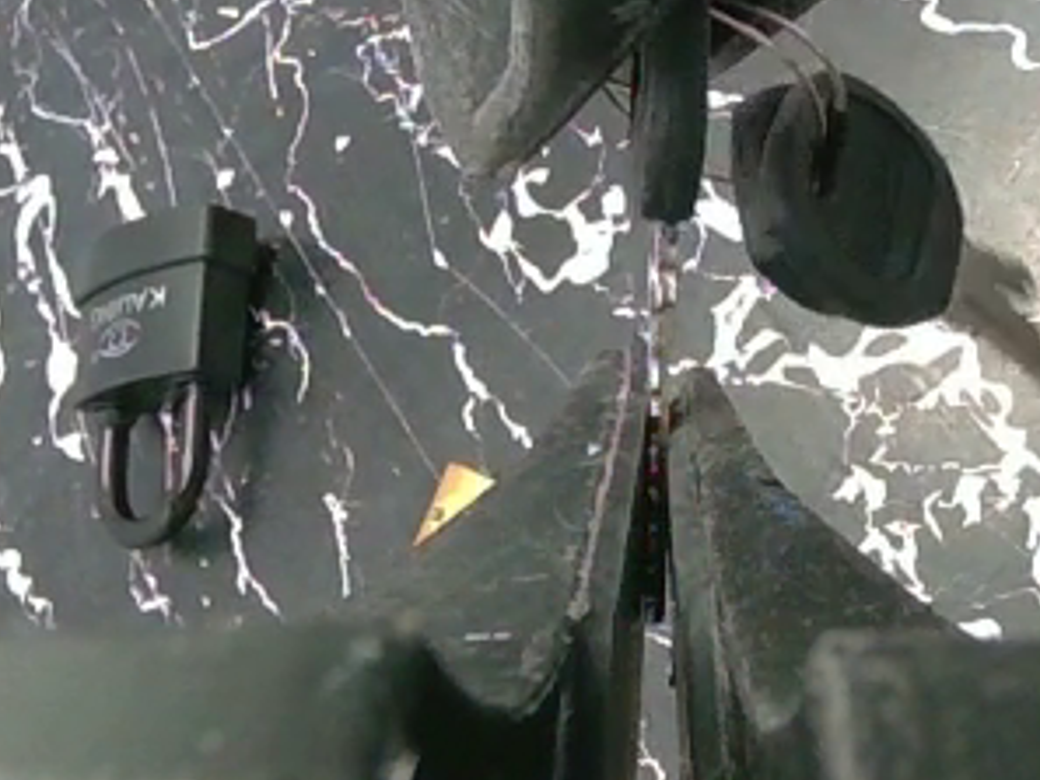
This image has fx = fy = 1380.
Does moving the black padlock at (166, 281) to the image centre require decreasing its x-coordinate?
No
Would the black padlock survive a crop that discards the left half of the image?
No
